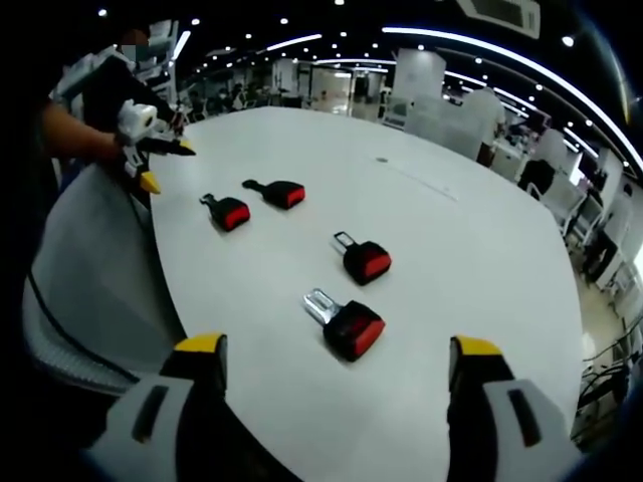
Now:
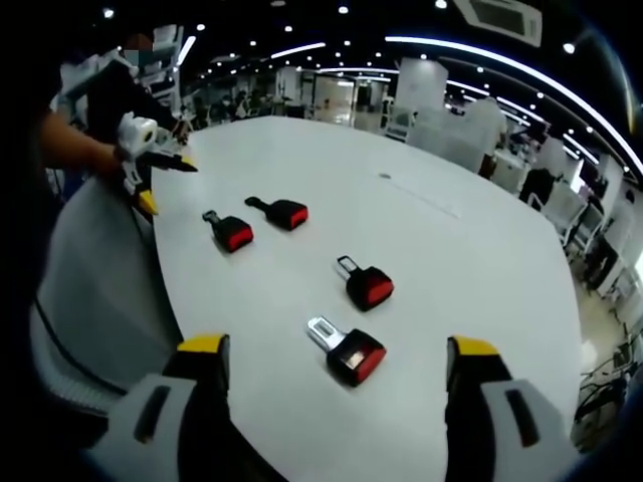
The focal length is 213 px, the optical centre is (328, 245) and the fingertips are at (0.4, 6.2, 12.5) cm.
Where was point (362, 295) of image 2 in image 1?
[359, 269]
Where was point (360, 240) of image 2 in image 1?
[357, 218]
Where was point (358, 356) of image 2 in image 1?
[355, 329]
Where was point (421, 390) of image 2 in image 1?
[422, 366]
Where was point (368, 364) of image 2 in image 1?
[366, 336]
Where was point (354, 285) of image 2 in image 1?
[350, 259]
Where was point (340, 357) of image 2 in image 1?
[337, 330]
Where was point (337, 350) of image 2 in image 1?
[333, 322]
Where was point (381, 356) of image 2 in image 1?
[379, 330]
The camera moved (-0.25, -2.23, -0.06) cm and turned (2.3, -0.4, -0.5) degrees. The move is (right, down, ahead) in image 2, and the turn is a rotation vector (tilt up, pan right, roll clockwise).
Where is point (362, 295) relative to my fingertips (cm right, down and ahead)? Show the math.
Same point in image 1: (359, 269)
Lens distortion: too large to triangulate
Depth by eye ≈ 25.0 cm
Right of the camera ≈ 4.1 cm
Down from the camera ≈ 6.1 cm
From the fingertips = (right, down, depth) − fingertips = (4.1, 6.1, 25.0) − (0.4, 6.2, 12.5) = (3.7, -0.1, 12.5) cm
If I closed now, would that point be between the fingertips? no
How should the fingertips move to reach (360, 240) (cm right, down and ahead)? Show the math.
Same point in image 1: (357, 218)
Lens distortion: small
Without the rotation = (357, 218) rotated by (-2.3, 0.4, 0.5) degrees = (359, 227)
Parallax in y = 227 − 240 = -13 px
Pixels from centre = 227 − 245 = -18 px
Depth = (focal length × move down − pixels from centre × move ahead) ÷ parallax = (213 × (-2.23) − (-18) × (-0.06)) ÷ (-13) = (-474.99 − 1.08) ÷ (-13) = -476.07 ÷ (-13) = 36.6 cm
Right of the camera = (x − centre x) × depth ÷ focal length = (360 − 328) × 36.6 ÷ 213 = 5.5 cm
Down from the camera = (y − centre y) × depth ÷ focal length = (240 − 245) × 36.6 ÷ 213 = -0.9 cm
From the fingertips = (right, down, depth) − fingertips = (5.5, -0.9, 36.6) − (0.4, 6.2, 12.5) = (5.1, -7.1, 24.1) cm
If I closed now, would that point be between the fingertips? no
